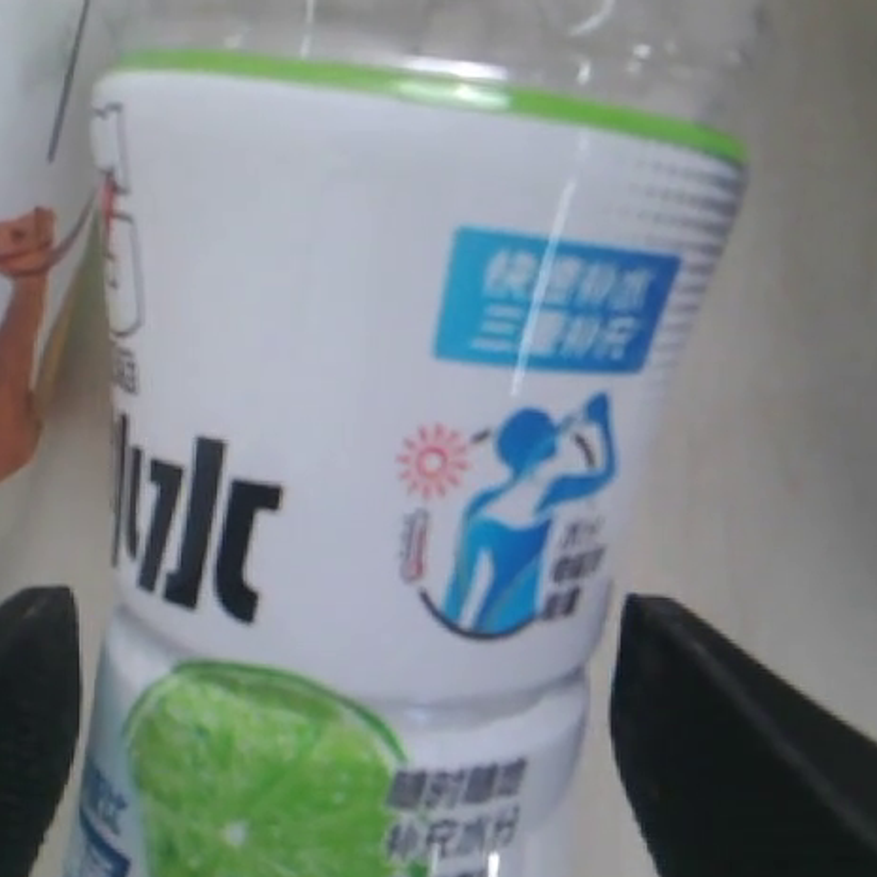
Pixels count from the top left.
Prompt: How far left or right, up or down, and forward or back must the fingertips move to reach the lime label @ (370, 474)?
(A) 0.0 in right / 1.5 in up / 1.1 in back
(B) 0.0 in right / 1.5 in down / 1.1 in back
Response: (A) 0.0 in right / 1.5 in up / 1.1 in back

